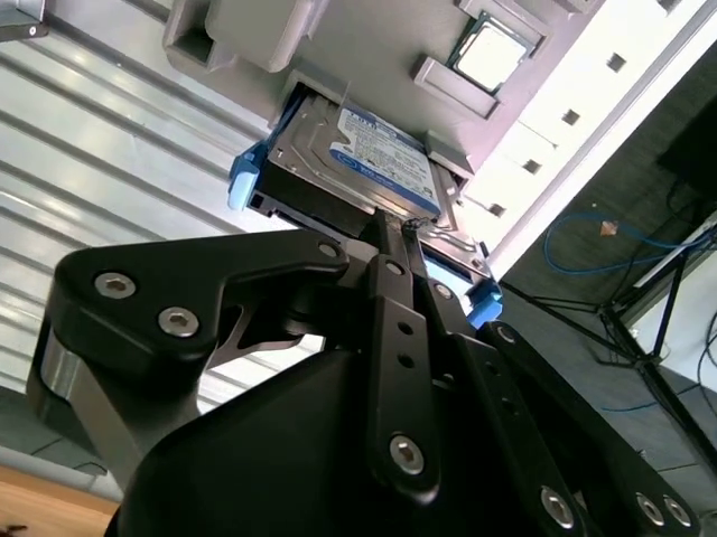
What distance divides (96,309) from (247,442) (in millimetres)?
32

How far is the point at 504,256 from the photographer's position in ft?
1.16

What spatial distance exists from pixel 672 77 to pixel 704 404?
5.122 feet

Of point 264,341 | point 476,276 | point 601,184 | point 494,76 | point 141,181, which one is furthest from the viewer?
point 601,184

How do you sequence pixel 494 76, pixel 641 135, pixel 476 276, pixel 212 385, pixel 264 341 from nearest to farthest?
1. pixel 264 341
2. pixel 476 276
3. pixel 494 76
4. pixel 212 385
5. pixel 641 135

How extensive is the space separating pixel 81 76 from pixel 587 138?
0.34 meters

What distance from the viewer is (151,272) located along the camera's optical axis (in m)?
0.08

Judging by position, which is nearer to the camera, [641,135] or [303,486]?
[303,486]

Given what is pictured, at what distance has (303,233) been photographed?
0.11 m

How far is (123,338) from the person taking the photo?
0.221 feet

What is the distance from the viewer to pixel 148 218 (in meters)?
0.35

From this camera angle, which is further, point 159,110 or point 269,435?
point 159,110

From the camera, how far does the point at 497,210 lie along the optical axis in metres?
0.34

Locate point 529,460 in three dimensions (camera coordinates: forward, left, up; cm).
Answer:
(7.0, -2.7, -3.1)

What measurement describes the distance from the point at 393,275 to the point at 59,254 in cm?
36.1

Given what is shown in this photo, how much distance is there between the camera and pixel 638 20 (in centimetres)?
26.4

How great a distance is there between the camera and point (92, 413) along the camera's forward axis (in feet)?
0.24

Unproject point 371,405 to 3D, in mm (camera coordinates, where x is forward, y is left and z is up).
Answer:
(70, -2, -22)

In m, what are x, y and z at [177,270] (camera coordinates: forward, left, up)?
(0.083, 0.034, -0.001)

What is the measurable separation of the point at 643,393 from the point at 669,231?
661mm

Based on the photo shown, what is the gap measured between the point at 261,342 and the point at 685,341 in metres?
1.51

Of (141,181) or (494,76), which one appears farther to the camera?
(141,181)

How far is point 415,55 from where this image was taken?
10.73 inches
